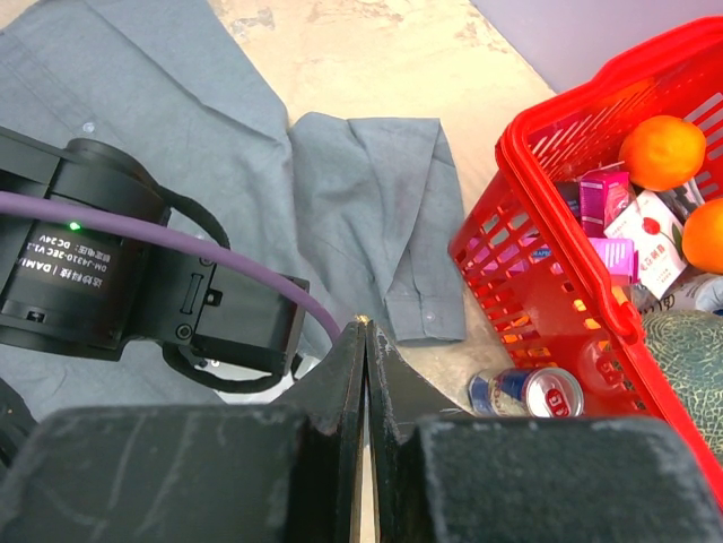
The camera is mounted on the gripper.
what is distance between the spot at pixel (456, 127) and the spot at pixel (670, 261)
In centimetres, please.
Roughly 28.5 cm in a straight line.
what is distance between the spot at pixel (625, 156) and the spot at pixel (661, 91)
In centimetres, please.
Roughly 8.7 cm in a straight line.
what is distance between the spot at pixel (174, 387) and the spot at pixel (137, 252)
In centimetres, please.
Roughly 27.8 cm in a straight line.
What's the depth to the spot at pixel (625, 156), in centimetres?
45.7 cm from the camera.
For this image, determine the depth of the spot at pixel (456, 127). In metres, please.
About 0.557 m.
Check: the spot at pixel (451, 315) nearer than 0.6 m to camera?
yes
